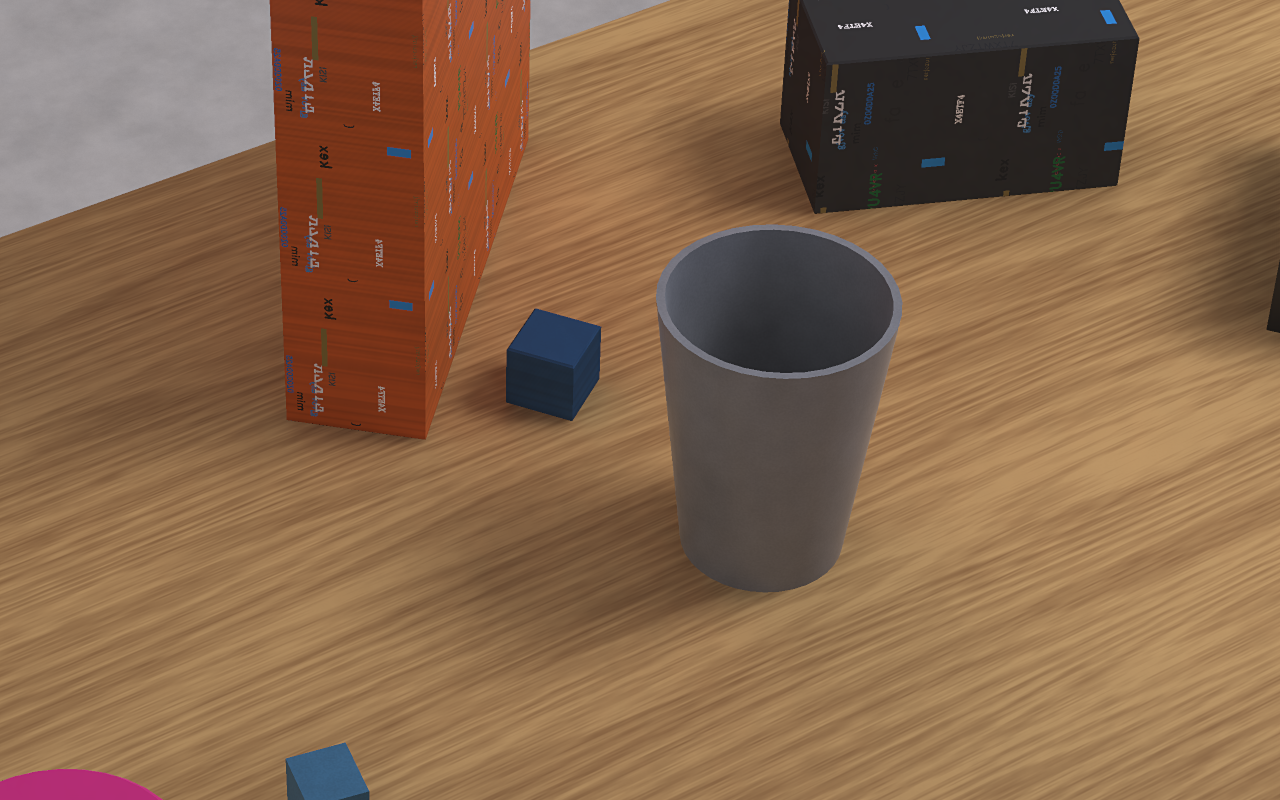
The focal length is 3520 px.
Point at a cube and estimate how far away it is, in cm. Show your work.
Location: (553, 364)
Endpoints: (539, 411), (566, 317)
Size in pixels = sqrt((566 - 539)^2 + (411 - 317)^2) = 98 px
Real size: about 3.6 cm
Distance = focal length * real size / size in pixels = 3520 * 3.6 / 98 = 129.3 cm
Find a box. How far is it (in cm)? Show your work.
Location: (954, 98)
Endpoints: (781, 107), (1128, 107)
Size in pixels = 1128 - 781 = 347 px
Real size: about 14.0 cm
Distance = focal length * real size / size in pixels = 3520 * 14.0 / 347 = 142.0 cm
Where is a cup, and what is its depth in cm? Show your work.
Location: (772, 429)
Endpoints: (771, 225), (807, 583)
Size in pixels = sqrt((807 - 771)^2 + (583 - 225)^2) = 360 px
Real size: about 12.7 cm
Distance = focal length * real size / size in pixels = 3520 * 12.7 / 360 = 124.2 cm
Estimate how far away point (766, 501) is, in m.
1.207
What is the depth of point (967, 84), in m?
1.384
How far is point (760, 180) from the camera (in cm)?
142.8
